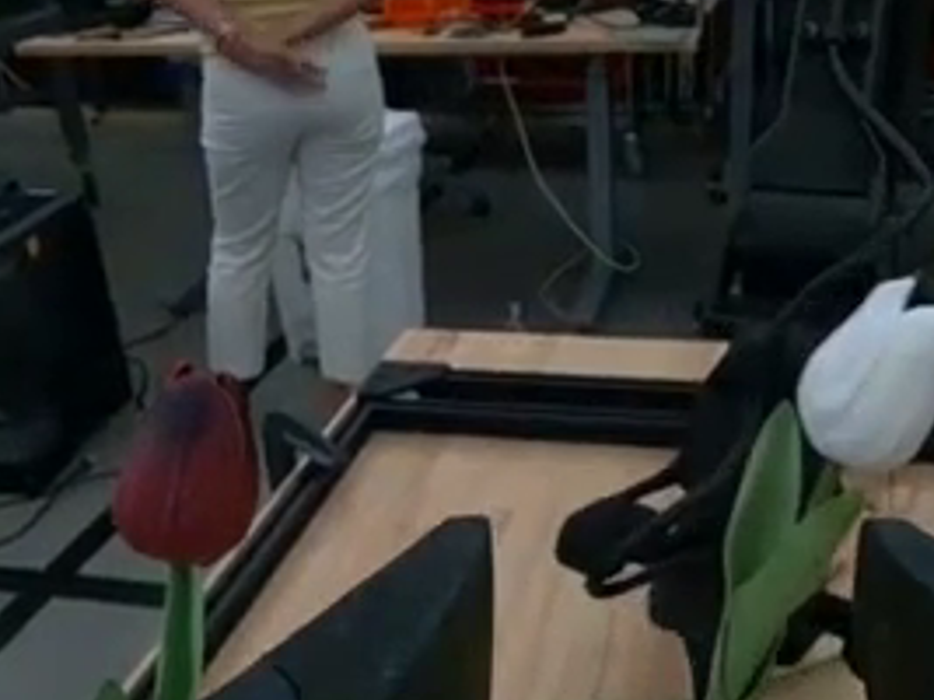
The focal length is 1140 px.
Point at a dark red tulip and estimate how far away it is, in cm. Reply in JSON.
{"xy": [187, 488], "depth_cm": 25.1}
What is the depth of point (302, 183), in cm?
234.6
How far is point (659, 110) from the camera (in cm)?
399.7
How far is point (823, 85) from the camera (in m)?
0.523
